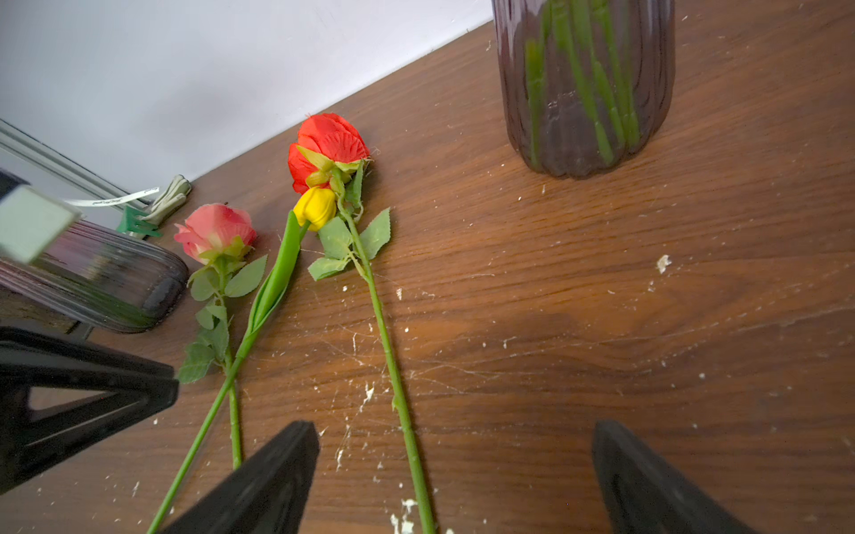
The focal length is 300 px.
(1) Sorting the yellow tulip seen at (316, 204) and the thin leafy rose stem seen at (423, 497) by pixel row counted from the top, largest first, which ends up first in the list: the thin leafy rose stem seen at (423, 497) or the yellow tulip seen at (316, 204)?
Solution: the thin leafy rose stem
(2) Which half of the picture (left or right) would you mask so that the pink rose seen at (217, 225) disappears?
Solution: left
(3) Suppose the picture is rotated 270 degrees counterclockwise. Is the pink rose seen at (217, 225) then in the top or bottom half?
Solution: top
(4) If objects were handed over in order from the top of the image to the bottom, which of the pink rose seen at (217, 225) or the thin leafy rose stem seen at (423, 497) would be handed over last?
Solution: the thin leafy rose stem
(5) If the gripper traveled in a straight line from the camera to each object, which trip would be shorter, the yellow tulip seen at (316, 204) or the thin leafy rose stem seen at (423, 497)?
Solution: the thin leafy rose stem
